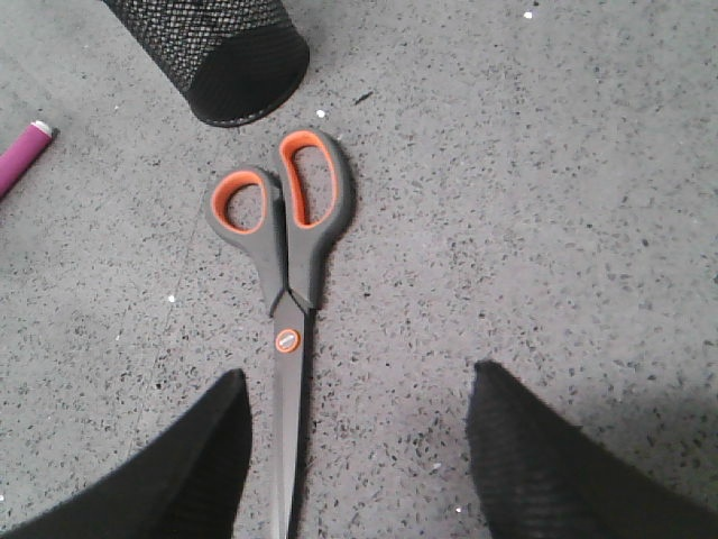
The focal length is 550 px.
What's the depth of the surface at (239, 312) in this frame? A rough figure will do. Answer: It's 0.26 m away.
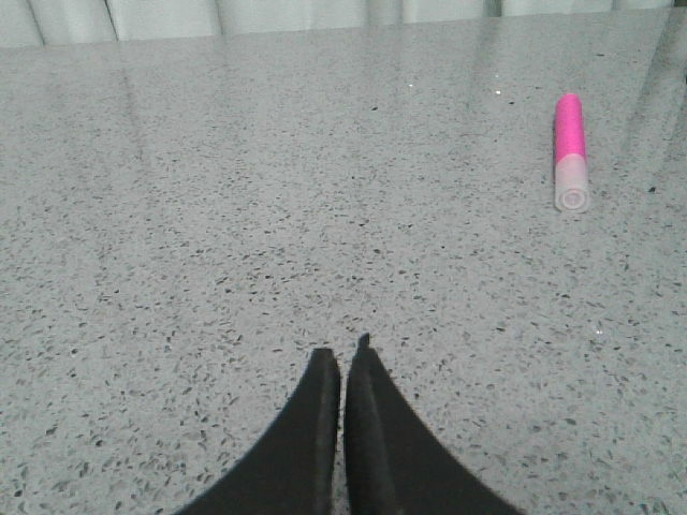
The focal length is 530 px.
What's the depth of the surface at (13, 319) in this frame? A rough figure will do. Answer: It's 0.21 m away.
